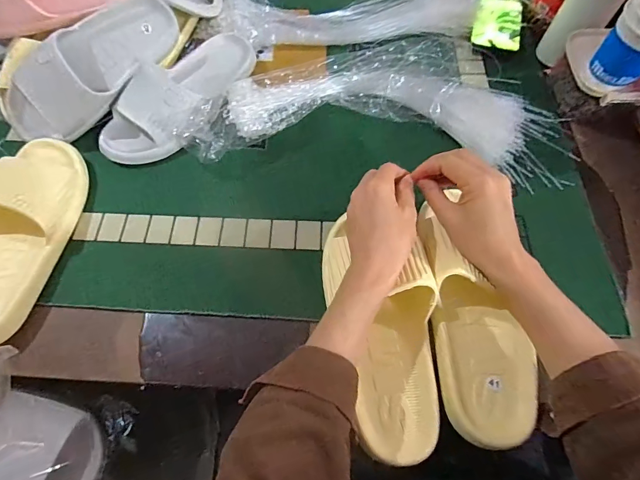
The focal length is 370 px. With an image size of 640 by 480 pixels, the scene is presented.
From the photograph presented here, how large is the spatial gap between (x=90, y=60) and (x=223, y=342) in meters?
0.41

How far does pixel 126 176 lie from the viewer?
1.598ft

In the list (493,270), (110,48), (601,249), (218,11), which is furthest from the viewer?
(218,11)

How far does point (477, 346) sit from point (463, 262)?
88 mm

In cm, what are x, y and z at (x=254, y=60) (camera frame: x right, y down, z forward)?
(-10.1, -27.6, 56.3)

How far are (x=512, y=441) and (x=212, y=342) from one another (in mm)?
303

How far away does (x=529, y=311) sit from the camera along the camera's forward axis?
342mm

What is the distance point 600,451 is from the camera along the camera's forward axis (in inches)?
11.49

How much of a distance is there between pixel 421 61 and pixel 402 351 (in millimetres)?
368

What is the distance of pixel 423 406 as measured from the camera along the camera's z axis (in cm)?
35.4

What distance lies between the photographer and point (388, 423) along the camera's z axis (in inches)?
13.88

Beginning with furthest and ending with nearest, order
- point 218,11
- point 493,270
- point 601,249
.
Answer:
1. point 218,11
2. point 601,249
3. point 493,270

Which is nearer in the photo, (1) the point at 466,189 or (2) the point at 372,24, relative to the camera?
(1) the point at 466,189

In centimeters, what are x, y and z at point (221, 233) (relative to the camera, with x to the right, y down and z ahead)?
(-12.2, -0.8, 44.9)

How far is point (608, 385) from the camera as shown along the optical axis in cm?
29.3

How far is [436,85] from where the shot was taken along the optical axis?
0.50 metres

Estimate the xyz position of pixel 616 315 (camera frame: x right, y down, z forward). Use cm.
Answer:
(31.6, 8.1, 41.8)

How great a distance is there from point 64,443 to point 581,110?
0.78 m

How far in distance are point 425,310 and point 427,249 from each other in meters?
0.06

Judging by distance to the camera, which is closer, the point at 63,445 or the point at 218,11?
the point at 63,445

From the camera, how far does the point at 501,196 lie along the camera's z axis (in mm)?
350

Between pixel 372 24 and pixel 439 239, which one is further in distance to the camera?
pixel 372 24

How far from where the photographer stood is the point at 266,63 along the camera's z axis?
59.0cm
